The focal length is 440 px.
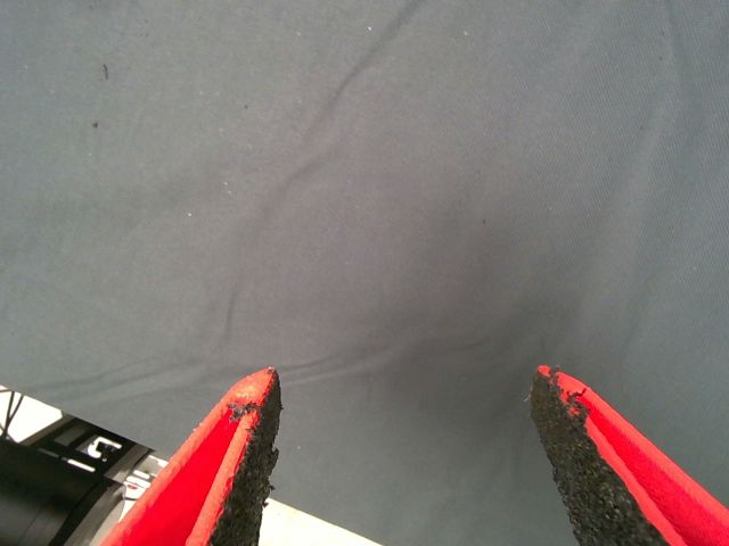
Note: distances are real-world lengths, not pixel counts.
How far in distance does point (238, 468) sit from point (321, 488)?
0.652ft

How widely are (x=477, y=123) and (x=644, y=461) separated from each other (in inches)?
6.14

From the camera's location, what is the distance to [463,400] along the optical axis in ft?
0.749

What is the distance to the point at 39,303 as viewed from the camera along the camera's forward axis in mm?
220

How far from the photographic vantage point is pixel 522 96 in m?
0.187

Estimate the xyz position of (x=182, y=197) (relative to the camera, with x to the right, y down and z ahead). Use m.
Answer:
(-0.086, -0.039, 0.203)

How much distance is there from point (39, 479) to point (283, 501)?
0.390 metres

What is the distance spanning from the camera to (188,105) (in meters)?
0.191

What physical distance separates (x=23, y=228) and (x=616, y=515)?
0.844ft

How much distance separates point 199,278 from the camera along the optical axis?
0.214 m

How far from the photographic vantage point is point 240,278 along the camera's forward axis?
21.4 centimetres

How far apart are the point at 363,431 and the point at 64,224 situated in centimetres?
18.2

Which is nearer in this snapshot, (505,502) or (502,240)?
(502,240)

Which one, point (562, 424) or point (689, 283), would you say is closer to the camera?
point (562, 424)

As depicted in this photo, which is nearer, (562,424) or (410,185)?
(562,424)

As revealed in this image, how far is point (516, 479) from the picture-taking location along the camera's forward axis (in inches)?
9.46

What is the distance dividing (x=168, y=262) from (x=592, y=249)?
0.202m

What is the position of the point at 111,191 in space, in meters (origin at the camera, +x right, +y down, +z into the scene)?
(-0.120, -0.042, 0.203)

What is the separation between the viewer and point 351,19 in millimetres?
180

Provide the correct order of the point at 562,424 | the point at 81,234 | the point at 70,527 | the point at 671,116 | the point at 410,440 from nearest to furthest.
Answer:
the point at 562,424 < the point at 671,116 < the point at 81,234 < the point at 410,440 < the point at 70,527

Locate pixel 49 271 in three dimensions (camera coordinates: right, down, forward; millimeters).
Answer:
(-158, -5, 215)

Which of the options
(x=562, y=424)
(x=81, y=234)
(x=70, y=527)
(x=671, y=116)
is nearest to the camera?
(x=562, y=424)

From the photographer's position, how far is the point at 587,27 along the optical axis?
0.586 feet
